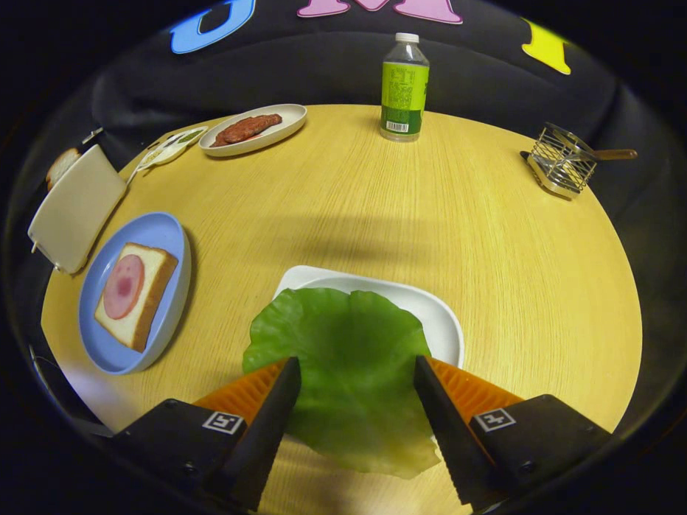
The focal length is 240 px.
(1) Who's farther from the camera here, the blue plate seen at (159,233) or the white tray seen at (436,311)?
a) the blue plate
b) the white tray
Solution: a
(2) Which has the larger depth value, the table seen at (509,237) or point (466,163)?
a) the table seen at (509,237)
b) point (466,163)
Solution: b
(3) Report the point-to-point distance between the blue plate seen at (159,233) and the white tray seen at (436,311).
a) 196.0 cm
b) 55.3 cm
c) 104.1 cm
d) 29.4 cm
Solution: d
(4) What distance is point (409,215) from the camera at?
a) 31.7 cm
b) 15.6 cm
c) 45.2 cm
d) 22.2 cm
Solution: d
